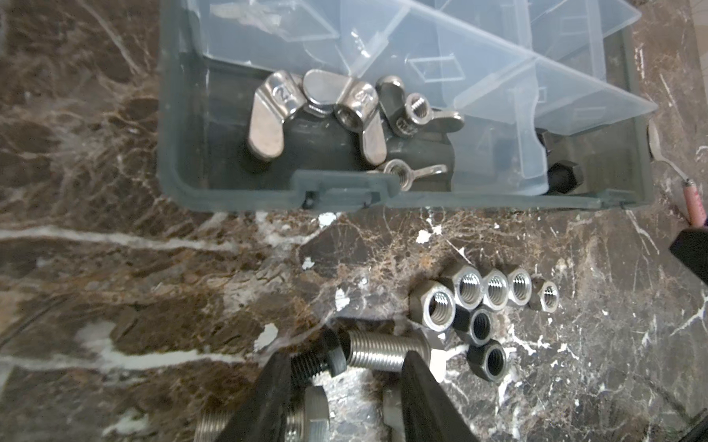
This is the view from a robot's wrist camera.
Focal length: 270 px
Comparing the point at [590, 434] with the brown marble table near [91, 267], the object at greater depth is the point at [590, 434].
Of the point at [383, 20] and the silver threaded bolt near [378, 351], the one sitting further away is the silver threaded bolt near [378, 351].
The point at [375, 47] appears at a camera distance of 11 centimeters.
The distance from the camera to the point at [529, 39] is 13 centimeters.
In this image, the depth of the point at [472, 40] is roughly 11 centimeters.
